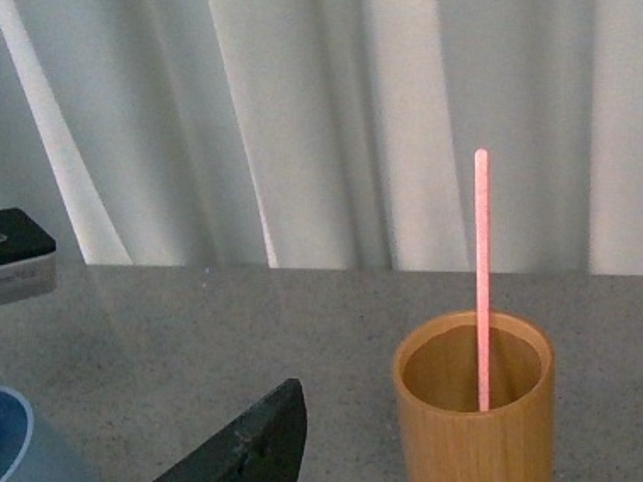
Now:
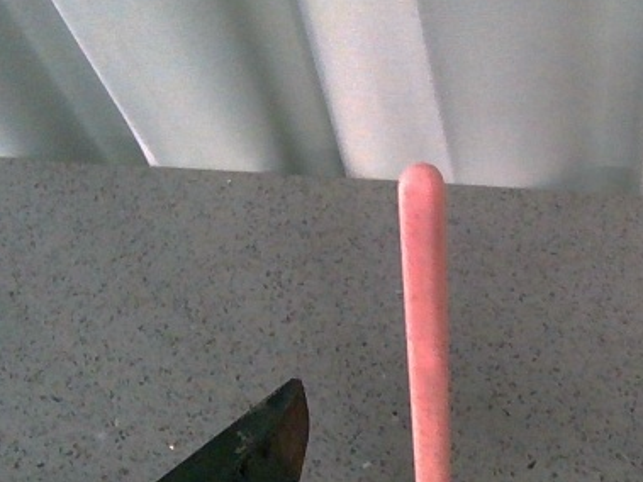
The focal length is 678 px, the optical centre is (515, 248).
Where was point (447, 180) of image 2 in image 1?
[465, 268]
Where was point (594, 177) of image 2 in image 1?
[558, 269]
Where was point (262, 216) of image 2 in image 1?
[348, 290]
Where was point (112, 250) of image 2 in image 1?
[253, 309]
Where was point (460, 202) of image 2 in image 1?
[474, 279]
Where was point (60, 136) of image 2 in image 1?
[202, 257]
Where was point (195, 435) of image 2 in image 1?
[321, 391]
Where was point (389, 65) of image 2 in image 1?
[435, 191]
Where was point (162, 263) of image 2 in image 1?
[286, 314]
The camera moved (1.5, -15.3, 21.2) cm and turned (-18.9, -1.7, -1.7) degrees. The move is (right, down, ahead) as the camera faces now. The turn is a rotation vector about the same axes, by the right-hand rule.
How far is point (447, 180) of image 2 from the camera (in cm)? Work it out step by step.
Same point in image 1: (465, 268)
Lens distortion: small
Without the rotation = (465, 268) rotated by (18.9, 1.7, 1.7) degrees = (486, 37)
Shift in y = 37 - 180 = -143 px
Pixels from centre = 37 - 248 = -211 px
Depth = (focal length · move down - pixels from centre · move ahead) / shift = (678 · (-15.3) - (-211) · 21.2) / (-143) = (-10373.4 - (-4473.2)) / (-143) = -5900.2 / (-143) = 41.3 cm
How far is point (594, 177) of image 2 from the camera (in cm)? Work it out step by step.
Same point in image 1: (558, 269)
Lens distortion: small
Without the rotation = (558, 269) rotated by (18.9, 1.7, 1.7) degrees = (584, 41)
Shift in y = 41 - 177 = -136 px
Pixels from centre = 41 - 248 = -207 px
Depth = (focal length · move down - pixels from centre · move ahead) / shift = (678 · (-15.3) - (-207) · 21.2) / (-136) = (-10373.4 - (-4388.4)) / (-136) = -5985 / (-136) = 44.0 cm
